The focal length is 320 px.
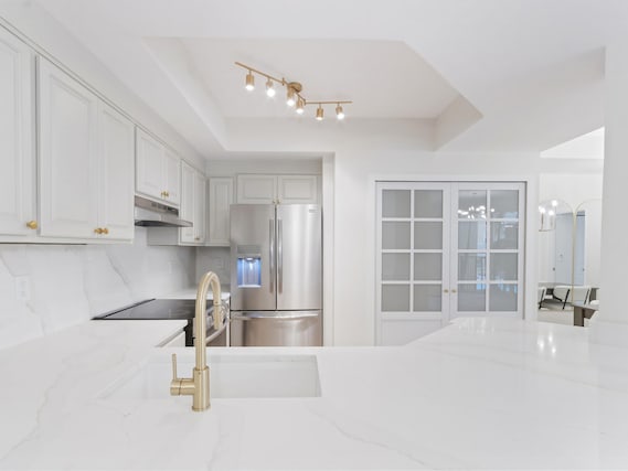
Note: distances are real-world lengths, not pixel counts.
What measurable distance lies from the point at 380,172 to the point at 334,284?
3.93 ft

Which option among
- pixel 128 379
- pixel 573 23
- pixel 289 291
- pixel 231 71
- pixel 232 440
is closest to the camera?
pixel 232 440

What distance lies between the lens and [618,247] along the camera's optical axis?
1361 millimetres

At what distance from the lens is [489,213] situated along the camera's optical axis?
3218 mm

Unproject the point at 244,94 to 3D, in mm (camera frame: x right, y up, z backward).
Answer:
(-574, 1169, -2646)

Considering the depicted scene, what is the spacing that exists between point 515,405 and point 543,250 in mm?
3362

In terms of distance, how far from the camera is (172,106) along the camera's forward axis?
7.11ft

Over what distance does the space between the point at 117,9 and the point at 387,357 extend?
1.68 m

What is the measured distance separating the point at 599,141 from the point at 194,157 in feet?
13.8

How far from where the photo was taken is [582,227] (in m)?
3.46

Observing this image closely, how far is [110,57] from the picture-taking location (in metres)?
1.60

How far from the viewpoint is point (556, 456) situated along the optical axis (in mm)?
628

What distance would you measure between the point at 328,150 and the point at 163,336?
226 cm

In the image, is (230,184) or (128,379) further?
(230,184)

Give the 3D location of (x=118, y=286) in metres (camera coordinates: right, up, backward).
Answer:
(-1.37, -0.36, -2.25)

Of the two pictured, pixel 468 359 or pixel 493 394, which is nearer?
pixel 493 394

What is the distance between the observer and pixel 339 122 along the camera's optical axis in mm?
3161

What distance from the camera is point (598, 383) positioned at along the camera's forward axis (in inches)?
37.0

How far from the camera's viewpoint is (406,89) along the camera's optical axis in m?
2.55

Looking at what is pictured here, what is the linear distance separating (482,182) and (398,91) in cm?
135

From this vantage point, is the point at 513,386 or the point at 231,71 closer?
the point at 513,386

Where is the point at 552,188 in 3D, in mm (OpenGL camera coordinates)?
(2605, 518, -3450)

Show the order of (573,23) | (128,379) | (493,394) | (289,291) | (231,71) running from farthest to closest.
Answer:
(289,291), (231,71), (573,23), (128,379), (493,394)
